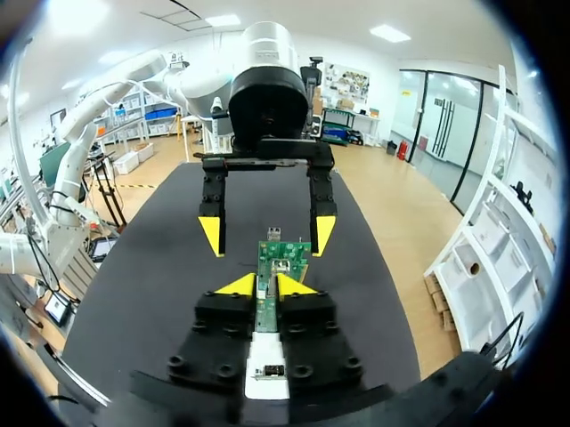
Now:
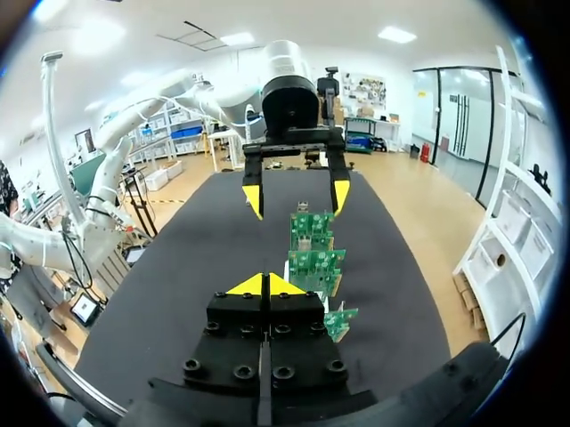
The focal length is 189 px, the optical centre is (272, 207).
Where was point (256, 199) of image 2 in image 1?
[215, 233]
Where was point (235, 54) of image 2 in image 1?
[218, 36]
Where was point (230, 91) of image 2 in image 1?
[199, 78]
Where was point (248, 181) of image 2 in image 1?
[207, 210]
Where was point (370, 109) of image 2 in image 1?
[350, 102]
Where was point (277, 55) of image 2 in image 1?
[259, 38]
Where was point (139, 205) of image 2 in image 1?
[107, 192]
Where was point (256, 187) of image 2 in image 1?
[216, 219]
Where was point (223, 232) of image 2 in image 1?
[186, 238]
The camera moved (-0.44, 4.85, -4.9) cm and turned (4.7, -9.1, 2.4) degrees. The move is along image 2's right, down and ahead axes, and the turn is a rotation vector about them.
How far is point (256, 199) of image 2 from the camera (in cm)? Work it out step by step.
Match in image 1: (215, 233)
Lens distortion: small
With the camera's turn undone = (215, 233) rotated by (-4.7, 9.1, -2.4) degrees = (247, 250)
Shift in y = 250 − 199 = 51 px
Pixels from centre = 250 − 207 = 43 px
Depth = (focal length × move down − pixels from centre × move ahead) / shift = (189 × 4.85 − 43 × (-4.9)) / 51 = (916.65 − (-210.7)) / 51 = 1127.35 / 51 = 22.1 cm
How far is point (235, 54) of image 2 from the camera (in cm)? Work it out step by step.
Match in image 1: (218, 36)
Lens distortion: too large to triangulate
Depth ≈ 321.8 cm
